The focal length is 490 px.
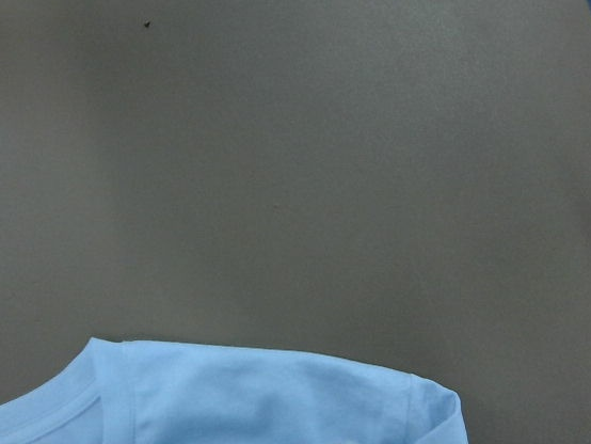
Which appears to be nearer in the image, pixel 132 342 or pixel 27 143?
pixel 132 342

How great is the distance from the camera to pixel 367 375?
23.4 centimetres

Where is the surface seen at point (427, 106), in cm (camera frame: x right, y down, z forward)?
(6.4, -5.7, 23.9)

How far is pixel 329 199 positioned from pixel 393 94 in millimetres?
61

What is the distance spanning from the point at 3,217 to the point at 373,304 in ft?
0.720

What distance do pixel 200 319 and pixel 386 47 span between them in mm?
169

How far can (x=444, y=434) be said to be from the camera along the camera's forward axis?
21.7cm

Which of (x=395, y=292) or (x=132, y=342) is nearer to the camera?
(x=395, y=292)

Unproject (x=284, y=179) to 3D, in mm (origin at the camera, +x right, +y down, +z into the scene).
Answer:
(-6, -22, 254)

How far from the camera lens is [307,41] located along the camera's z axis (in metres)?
0.256

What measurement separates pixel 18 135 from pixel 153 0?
0.111m

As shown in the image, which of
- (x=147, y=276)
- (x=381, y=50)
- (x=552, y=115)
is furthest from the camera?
(x=147, y=276)

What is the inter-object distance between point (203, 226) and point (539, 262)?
166 mm

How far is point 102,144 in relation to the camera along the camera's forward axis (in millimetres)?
280

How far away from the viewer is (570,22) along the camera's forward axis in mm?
226

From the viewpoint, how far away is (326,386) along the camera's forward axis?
237 millimetres

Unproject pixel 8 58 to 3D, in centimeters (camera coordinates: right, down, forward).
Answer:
(-17.2, -9.8, 29.9)

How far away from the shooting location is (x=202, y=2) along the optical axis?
27.1cm

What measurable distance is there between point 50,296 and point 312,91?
0.184 m

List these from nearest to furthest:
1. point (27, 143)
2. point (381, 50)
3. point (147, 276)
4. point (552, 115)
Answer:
1. point (552, 115)
2. point (381, 50)
3. point (147, 276)
4. point (27, 143)

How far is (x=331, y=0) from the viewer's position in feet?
0.834

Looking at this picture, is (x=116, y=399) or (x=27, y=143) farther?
(x=27, y=143)

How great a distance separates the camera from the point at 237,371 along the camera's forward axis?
248 mm
